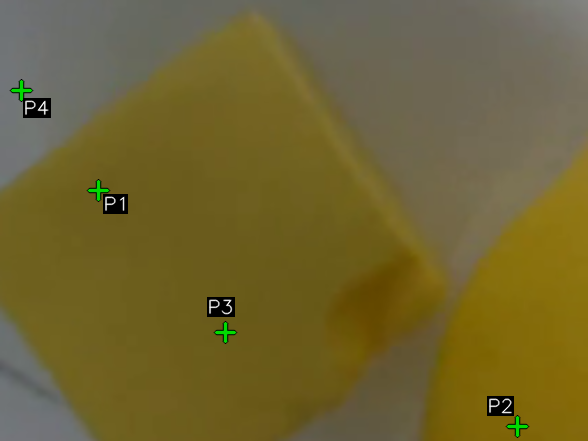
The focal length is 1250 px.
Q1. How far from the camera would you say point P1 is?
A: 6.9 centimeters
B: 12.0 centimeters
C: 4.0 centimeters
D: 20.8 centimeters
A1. B

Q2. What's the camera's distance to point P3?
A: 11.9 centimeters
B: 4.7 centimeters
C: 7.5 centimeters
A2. A

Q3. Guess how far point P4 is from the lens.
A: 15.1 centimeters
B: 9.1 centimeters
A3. A

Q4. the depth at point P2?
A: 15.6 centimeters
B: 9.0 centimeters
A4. B

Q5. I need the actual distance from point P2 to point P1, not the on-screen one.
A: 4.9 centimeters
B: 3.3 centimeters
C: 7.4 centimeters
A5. A

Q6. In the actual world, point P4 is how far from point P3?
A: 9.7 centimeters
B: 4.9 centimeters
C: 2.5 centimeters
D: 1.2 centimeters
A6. B

